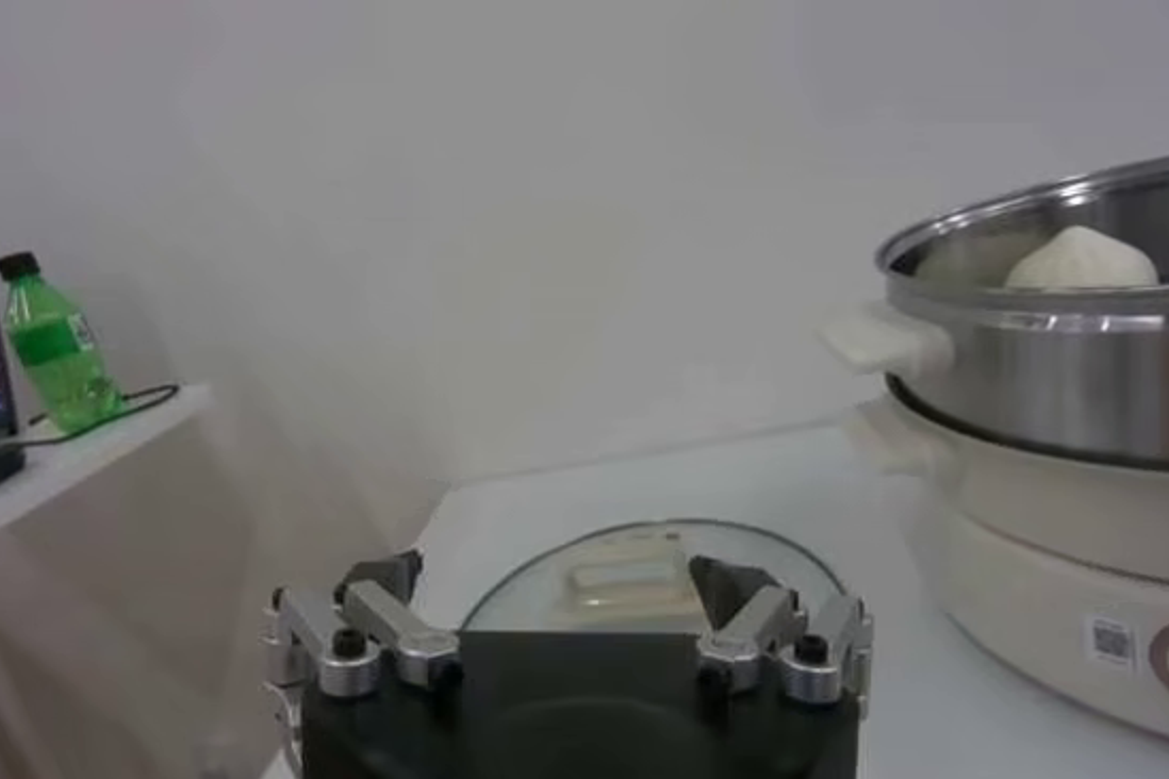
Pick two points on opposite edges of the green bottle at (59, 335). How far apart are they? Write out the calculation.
Physical size ~ 6.4 cm
Edge pixels: (18, 356), (84, 323)
Apparent size = sqrt((84 - 18)**2 + (356 - 323)**2) = 74 px
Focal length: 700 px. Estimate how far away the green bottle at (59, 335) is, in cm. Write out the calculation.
Depth = focal length * physical size / apparent size = 700 * 6.4 / 74 = 60.5 cm
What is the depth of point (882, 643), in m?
0.428
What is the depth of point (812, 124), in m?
0.619
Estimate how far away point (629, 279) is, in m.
0.706
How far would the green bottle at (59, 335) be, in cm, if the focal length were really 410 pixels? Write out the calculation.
Depth = focal length * physical size / apparent size = 410 * 6.4 / 74 = 35.5 cm
